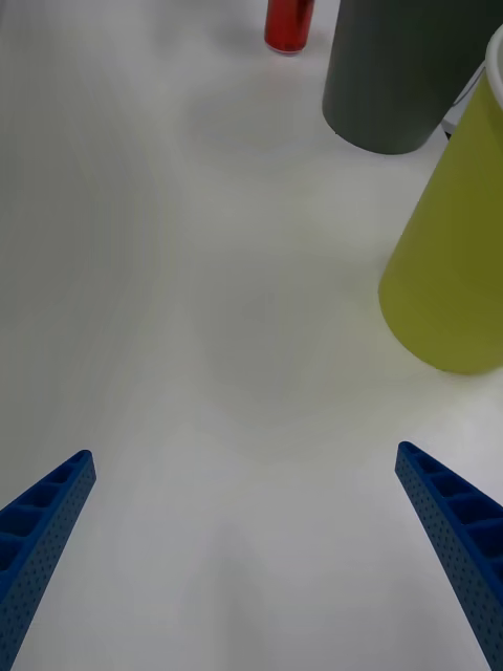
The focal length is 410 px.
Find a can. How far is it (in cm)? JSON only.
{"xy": [287, 26], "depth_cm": 58.8}
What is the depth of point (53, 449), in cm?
31.6
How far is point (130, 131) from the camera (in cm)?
49.7
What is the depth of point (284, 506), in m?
0.330
